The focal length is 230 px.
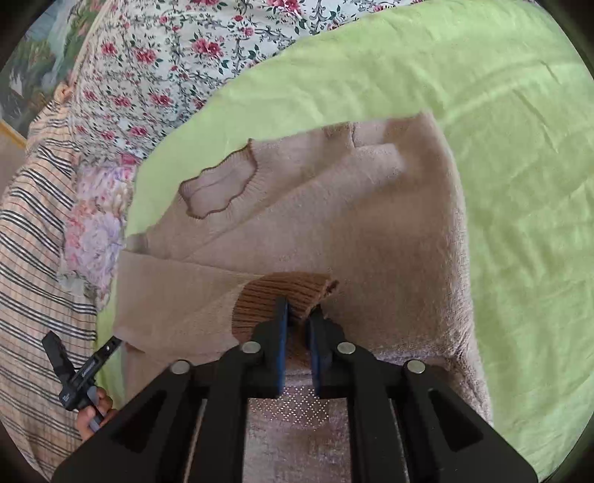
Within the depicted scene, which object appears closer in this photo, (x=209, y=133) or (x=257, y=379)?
(x=257, y=379)

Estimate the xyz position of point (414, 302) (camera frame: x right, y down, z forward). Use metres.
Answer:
(0.056, 0.026, 0.094)

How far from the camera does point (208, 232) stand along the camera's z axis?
242 mm

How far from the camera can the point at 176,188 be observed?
0.334 metres

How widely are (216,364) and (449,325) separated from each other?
93 mm

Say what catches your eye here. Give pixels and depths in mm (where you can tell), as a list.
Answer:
- small beige knit sweater [334,208]: 159 mm
- green sheet [520,149]
- plaid blanket [30,260]

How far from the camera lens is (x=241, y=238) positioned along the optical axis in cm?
20.6

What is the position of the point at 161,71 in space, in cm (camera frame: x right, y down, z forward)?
(-23.5, -31.1, 26.1)

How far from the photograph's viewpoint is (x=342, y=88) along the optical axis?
200 mm

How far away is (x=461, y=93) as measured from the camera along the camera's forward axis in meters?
0.123

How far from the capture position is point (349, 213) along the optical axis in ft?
0.494

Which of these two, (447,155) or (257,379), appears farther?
(447,155)

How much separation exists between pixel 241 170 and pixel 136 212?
1.199ft

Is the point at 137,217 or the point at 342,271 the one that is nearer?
the point at 342,271

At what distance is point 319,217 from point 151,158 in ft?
1.642

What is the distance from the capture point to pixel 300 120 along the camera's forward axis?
225 millimetres

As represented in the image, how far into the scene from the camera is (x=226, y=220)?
23.7 cm

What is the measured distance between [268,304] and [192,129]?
37.1 centimetres
